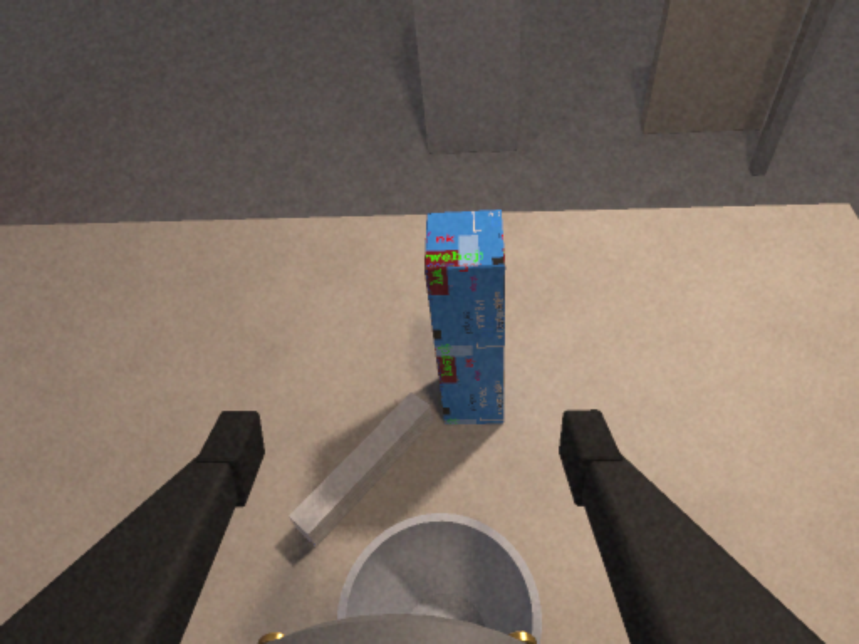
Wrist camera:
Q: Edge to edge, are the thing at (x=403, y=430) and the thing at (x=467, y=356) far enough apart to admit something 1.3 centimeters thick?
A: no
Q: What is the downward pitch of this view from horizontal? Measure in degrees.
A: 50
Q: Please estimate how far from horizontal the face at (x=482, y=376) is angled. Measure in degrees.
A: 90
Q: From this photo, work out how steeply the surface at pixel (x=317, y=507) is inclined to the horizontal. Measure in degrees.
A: 1
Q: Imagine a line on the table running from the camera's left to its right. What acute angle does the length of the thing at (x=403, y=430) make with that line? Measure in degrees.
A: 49
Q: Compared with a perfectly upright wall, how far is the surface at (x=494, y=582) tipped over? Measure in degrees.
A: 31
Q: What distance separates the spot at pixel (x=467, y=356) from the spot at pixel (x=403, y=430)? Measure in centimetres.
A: 7.5
